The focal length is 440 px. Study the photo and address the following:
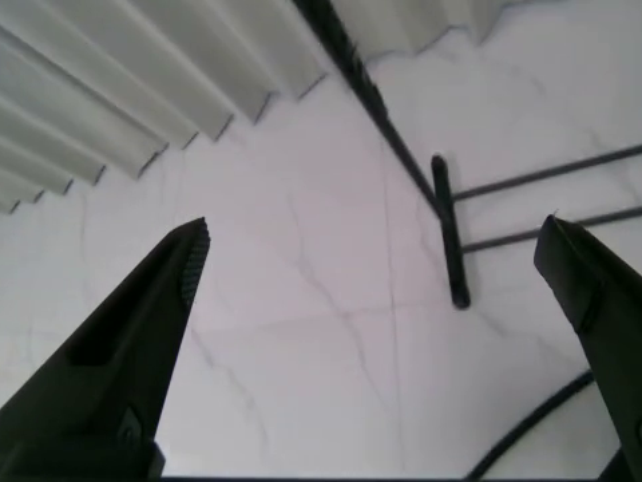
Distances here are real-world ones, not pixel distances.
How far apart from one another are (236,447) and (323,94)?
3.592ft

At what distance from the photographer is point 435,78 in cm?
125.6

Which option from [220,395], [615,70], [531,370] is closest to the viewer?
[531,370]

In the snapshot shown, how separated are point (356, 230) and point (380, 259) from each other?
11.6cm

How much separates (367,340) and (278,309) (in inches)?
11.19

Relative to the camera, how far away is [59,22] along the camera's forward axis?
1.199 metres

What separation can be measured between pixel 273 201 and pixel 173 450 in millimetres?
769

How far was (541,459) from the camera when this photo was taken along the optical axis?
2.647ft

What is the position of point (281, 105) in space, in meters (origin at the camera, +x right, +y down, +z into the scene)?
(-0.136, -0.472, 1.516)

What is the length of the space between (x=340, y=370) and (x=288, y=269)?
0.333 metres

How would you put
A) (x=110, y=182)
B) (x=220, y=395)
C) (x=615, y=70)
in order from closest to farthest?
(x=615, y=70) < (x=220, y=395) < (x=110, y=182)

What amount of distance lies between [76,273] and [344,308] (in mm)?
1168

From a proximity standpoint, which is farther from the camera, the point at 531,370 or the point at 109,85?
the point at 109,85

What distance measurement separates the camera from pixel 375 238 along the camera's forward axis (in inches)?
45.57

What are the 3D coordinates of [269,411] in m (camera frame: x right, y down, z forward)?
(-0.132, 0.441, 1.122)

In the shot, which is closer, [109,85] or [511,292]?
[511,292]

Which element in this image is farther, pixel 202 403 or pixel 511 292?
pixel 202 403

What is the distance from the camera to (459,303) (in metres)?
0.967

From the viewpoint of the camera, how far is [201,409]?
4.021ft

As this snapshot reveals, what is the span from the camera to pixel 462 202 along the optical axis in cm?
107.6

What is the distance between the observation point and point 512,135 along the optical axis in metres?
1.077

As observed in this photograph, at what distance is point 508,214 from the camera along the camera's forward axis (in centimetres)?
100.8

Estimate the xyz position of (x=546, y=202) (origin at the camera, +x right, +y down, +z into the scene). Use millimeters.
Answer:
(518, -88, 974)
